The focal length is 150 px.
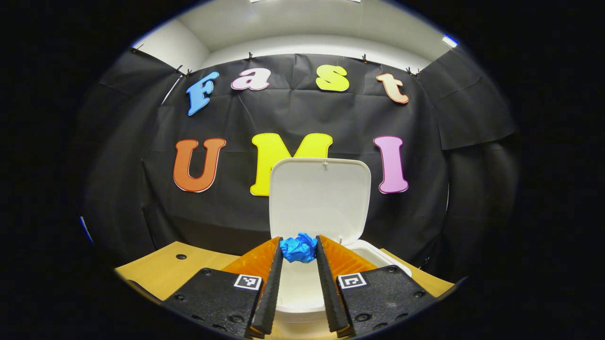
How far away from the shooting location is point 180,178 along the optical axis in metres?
0.549

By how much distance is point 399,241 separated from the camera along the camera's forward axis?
54.9cm

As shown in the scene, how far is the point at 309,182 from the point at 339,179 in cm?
4.8

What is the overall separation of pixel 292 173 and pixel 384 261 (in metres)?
0.226

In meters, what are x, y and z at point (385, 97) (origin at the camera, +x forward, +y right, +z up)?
(0.624, 0.455, 0.450)

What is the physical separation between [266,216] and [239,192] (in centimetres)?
15.2

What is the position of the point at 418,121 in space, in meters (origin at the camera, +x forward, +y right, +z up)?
(0.600, 0.645, 0.318)

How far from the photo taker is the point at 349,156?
0.591 m

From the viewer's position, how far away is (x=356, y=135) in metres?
0.605

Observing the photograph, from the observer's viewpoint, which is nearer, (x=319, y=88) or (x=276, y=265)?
(x=276, y=265)

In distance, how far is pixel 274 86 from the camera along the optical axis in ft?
2.078

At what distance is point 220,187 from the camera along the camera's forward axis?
1.871 feet

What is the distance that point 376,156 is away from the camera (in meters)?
0.582

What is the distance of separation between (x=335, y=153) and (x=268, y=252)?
1.785 feet

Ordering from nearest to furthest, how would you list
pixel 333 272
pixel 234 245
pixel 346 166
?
pixel 333 272, pixel 346 166, pixel 234 245

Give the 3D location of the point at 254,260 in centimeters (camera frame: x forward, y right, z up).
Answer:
(8.8, -3.3, -7.3)

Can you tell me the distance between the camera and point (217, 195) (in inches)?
22.21

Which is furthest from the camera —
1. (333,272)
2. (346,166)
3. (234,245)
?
(234,245)

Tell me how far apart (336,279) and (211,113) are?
817 mm

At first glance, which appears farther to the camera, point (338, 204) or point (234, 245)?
point (234, 245)

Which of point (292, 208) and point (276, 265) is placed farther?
point (292, 208)

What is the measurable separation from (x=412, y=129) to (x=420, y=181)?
304 millimetres

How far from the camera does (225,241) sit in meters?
0.544
